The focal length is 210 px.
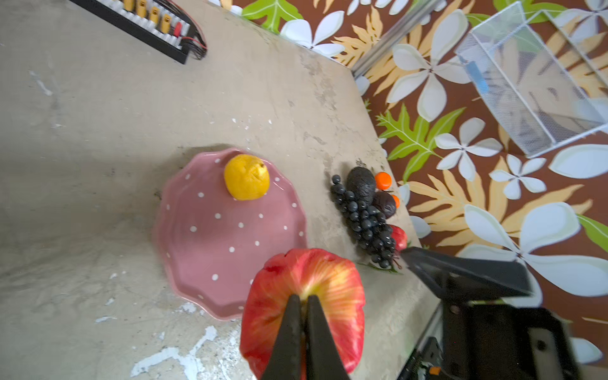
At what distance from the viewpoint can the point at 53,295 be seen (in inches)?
6.66

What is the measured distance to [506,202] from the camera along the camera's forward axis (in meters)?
0.528

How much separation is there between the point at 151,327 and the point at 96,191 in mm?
133

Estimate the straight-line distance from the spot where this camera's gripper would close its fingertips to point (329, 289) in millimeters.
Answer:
15

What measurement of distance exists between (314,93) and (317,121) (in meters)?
0.079

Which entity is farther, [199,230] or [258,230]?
[258,230]

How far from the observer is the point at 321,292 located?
100 mm

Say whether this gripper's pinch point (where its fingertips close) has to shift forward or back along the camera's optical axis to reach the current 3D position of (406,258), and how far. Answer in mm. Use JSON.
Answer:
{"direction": "forward", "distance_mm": 59}

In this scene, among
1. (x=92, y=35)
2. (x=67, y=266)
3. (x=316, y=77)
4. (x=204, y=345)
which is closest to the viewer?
(x=67, y=266)

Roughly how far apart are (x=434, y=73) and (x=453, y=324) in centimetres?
66.3

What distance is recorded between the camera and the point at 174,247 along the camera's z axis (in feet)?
0.725

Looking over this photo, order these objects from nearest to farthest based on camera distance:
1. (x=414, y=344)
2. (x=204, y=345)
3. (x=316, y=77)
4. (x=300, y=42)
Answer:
1. (x=204, y=345)
2. (x=414, y=344)
3. (x=316, y=77)
4. (x=300, y=42)

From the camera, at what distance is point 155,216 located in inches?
9.05

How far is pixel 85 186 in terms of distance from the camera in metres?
0.202

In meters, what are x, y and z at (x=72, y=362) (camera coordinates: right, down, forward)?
(-0.178, 0.127, 0.165)

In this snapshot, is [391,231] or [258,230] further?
[391,231]

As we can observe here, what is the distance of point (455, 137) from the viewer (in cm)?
59.3

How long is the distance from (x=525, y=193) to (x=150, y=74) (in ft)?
2.542

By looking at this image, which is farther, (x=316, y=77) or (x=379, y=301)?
(x=316, y=77)

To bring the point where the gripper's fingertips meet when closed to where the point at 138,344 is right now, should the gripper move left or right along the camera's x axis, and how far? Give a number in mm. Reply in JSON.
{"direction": "left", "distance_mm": 147}

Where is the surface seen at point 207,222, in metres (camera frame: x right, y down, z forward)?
(-0.112, 0.038, 0.252)

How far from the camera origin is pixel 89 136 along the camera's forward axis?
217mm

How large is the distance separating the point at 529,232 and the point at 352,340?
2.162ft

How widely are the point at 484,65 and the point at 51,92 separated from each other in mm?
674

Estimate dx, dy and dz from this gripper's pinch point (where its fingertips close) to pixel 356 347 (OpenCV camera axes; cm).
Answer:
(2.4, 1.6, 0.0)

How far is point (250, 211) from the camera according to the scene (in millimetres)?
292

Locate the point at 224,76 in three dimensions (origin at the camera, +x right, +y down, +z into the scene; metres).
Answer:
(-0.131, -0.174, 0.358)
